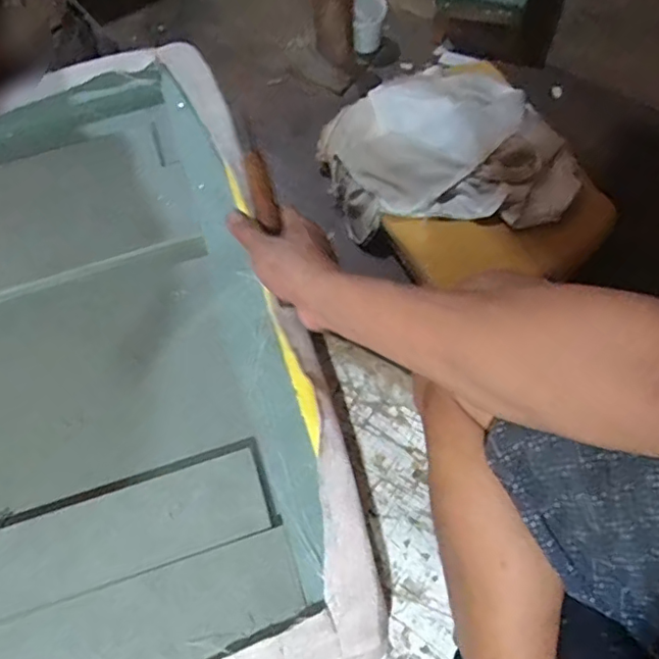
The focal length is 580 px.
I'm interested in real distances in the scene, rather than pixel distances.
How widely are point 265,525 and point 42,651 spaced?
199 millimetres

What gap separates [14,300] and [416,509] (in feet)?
1.459

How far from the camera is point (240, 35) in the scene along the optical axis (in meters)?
1.698

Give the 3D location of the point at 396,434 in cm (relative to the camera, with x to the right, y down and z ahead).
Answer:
(6.6, 10.4, 57.4)

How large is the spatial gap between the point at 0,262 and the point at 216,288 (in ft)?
0.755

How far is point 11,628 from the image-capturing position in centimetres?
47.1

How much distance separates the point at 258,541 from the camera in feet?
1.629

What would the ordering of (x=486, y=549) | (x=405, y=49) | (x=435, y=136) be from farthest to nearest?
(x=405, y=49)
(x=435, y=136)
(x=486, y=549)

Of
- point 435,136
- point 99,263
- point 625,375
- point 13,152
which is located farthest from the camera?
point 435,136

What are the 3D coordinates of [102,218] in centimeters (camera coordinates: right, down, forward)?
(-24.7, -12.0, 62.9)

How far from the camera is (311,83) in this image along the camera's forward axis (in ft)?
5.319

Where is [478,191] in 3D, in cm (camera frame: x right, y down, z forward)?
(35.4, -32.7, 137.1)

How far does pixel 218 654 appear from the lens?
453 millimetres

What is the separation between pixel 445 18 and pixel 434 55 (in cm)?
9.9

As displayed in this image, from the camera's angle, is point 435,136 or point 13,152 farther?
point 435,136

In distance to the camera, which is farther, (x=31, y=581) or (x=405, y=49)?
(x=405, y=49)

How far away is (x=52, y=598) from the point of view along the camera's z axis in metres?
0.475

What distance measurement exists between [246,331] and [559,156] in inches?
42.89

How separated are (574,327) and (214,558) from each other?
1.126 ft

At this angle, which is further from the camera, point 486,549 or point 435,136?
point 435,136

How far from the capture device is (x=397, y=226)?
53.63 inches

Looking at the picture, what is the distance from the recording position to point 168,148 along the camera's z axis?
0.673 m
